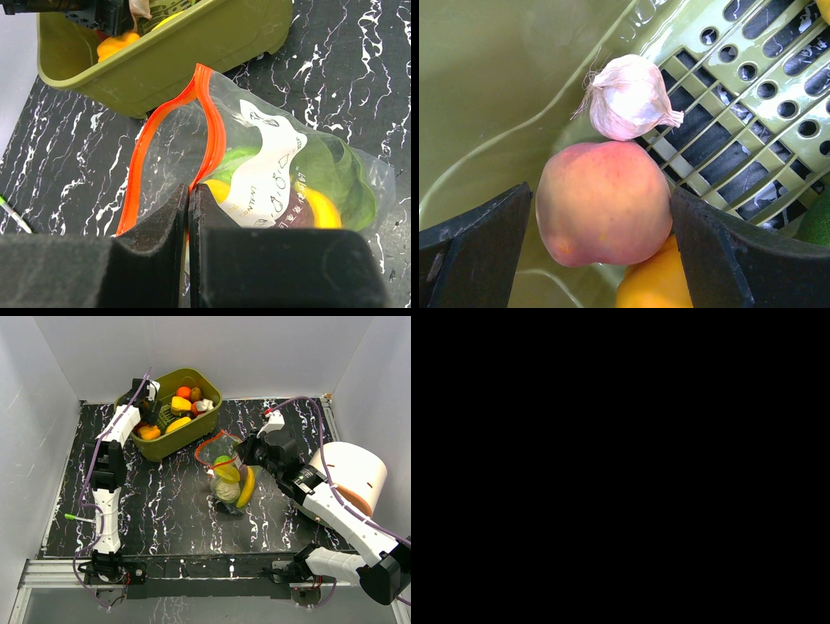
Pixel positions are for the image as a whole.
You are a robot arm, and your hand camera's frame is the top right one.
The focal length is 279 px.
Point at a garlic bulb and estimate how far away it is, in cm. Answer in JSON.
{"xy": [627, 96], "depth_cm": 13.8}
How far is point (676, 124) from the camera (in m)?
0.156
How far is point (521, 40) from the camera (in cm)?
11.0
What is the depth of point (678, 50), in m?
0.173
